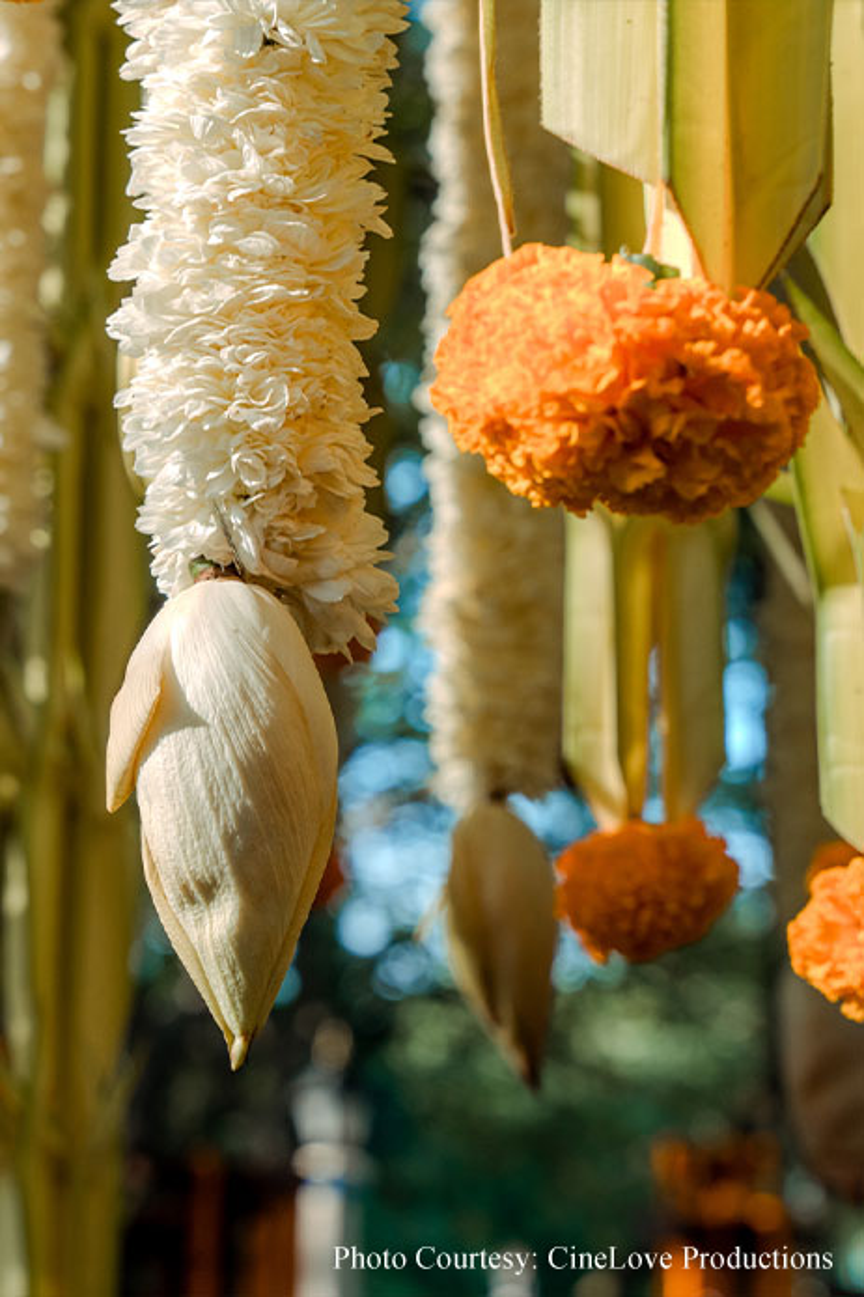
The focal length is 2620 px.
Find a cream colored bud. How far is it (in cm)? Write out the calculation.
Pixel: (228, 790)
Endpoints: (213, 581), (243, 1059)
Span in pixels = sqrt((243 - 213)^2 + (1059 - 581)^2) = 479 px
Actual span: about 9.3 cm
Distance = focal length * actual span / span in pixels = 2620 * 9.3 / 479 = 50.9 cm
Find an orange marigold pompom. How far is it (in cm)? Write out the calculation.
Pixel: (624, 385)
Endpoints: (437, 351), (807, 418)
Span in pixels = sqrt((807 - 437)^2 + (418 - 351)^2) = 376 px
Actual span: about 7.3 cm
Distance = focal length * actual span / span in pixels = 2620 * 7.3 / 376 = 50.9 cm
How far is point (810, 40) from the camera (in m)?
0.55
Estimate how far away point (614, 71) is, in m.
0.56
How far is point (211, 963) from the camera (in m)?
0.51
